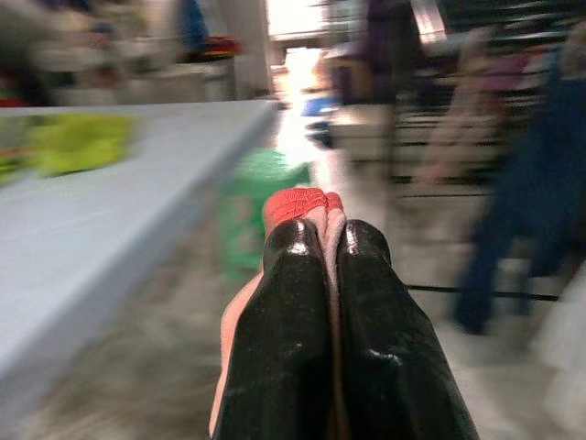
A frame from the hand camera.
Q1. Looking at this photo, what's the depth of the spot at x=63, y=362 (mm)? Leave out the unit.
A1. 267

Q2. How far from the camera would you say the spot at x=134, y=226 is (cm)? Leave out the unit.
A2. 36.5

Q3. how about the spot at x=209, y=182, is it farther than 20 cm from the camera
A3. Yes.

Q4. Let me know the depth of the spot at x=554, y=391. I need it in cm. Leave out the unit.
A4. 91.9

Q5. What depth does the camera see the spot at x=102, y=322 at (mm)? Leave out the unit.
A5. 295

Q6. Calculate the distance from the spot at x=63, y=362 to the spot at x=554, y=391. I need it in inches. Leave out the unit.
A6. 42.8

